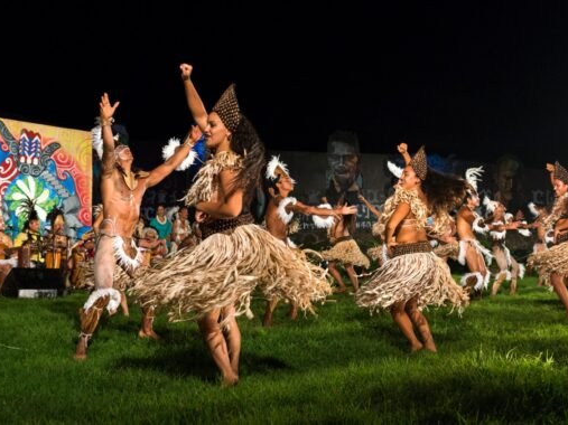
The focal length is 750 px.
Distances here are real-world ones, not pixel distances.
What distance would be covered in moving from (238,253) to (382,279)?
2162mm

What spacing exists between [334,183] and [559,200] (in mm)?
14556

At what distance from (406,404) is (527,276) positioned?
1728cm

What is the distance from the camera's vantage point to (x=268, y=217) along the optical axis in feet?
32.3

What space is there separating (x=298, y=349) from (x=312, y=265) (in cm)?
171

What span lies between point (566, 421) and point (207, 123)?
10.2 ft

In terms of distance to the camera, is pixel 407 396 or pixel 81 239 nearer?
pixel 407 396

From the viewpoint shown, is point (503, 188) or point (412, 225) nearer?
point (412, 225)

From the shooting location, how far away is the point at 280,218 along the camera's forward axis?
32.0ft

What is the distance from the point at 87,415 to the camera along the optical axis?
4.47 metres

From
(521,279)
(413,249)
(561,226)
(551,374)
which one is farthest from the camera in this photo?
(521,279)

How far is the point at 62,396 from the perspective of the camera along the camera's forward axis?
504cm

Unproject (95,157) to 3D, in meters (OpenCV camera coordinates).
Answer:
(-5.04, -1.48, 20.14)

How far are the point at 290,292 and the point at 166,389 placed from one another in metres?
1.11

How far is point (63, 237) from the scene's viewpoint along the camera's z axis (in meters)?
15.6

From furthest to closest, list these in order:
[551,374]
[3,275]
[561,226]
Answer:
[3,275], [561,226], [551,374]

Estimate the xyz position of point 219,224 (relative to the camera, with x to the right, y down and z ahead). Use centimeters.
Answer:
(-47, 8, 544)

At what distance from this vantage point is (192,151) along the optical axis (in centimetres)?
667

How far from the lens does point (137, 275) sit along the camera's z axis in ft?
18.3

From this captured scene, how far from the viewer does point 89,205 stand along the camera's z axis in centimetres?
1776

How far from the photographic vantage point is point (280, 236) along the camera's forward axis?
9.80 metres

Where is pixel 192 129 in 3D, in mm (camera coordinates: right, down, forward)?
(-756, -687, 6198)

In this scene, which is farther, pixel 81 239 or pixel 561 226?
pixel 81 239
